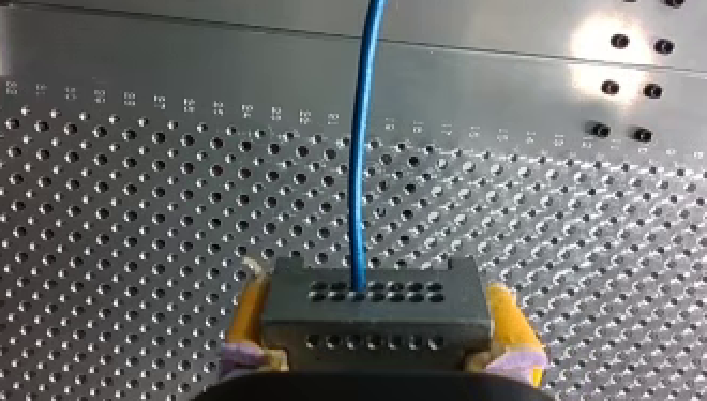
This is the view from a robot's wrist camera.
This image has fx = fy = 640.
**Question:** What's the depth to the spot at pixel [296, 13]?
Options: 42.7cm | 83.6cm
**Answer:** 42.7cm

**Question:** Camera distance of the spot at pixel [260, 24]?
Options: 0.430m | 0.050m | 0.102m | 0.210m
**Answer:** 0.430m

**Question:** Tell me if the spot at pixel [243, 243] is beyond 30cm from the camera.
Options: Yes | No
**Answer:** Yes

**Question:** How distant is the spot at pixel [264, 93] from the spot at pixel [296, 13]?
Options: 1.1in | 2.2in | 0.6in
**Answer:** 2.2in

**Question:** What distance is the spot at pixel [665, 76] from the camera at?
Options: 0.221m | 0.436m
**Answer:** 0.436m

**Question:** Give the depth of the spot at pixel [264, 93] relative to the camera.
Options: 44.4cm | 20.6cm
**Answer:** 44.4cm

